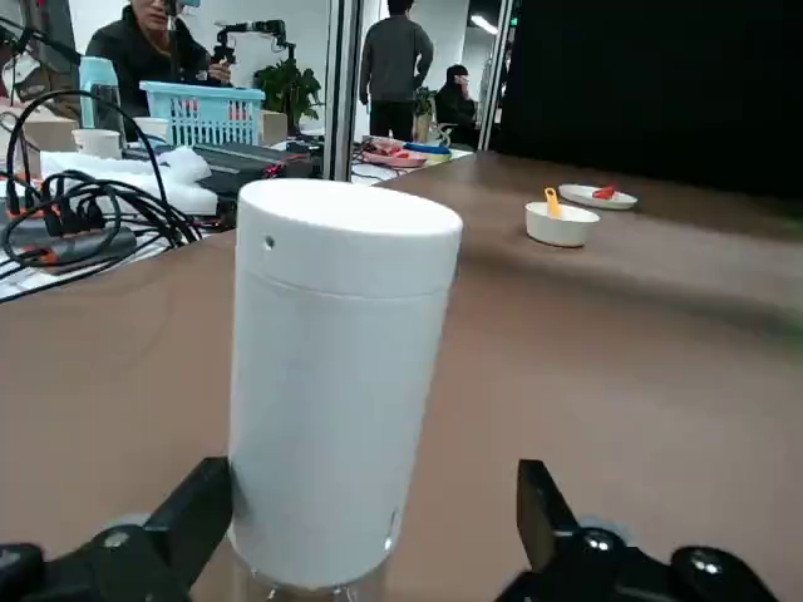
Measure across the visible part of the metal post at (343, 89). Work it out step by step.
Real span ≈ 5.0 cm
Edges: (327, 89), (357, 90)
Apparent span = √((357 − 327)² + (90 − 89)²) = 30 px
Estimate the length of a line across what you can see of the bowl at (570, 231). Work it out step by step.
Real span ≈ 9.9 cm
Edges: (526, 218), (589, 231)
Apparent span = √((589 − 526)² + (231 − 218)²) = 64 px
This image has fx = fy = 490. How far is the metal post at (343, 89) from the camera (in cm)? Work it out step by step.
Distance = focal length × real span / apparent span = 490 × 5.0 / 30 = 81.7 cm
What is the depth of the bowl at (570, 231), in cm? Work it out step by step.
Distance = focal length × real span / apparent span = 490 × 9.9 / 64 = 75.8 cm
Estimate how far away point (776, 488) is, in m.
0.308
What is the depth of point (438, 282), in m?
0.122
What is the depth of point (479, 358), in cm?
42.2
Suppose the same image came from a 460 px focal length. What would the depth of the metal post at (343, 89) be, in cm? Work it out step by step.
Distance = focal length × real span / apparent span = 460 × 5.0 / 30 = 76.7 cm
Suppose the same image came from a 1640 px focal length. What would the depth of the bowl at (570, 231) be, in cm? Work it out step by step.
Distance = focal length × real span / apparent span = 1640 × 9.9 / 64 = 253.7 cm
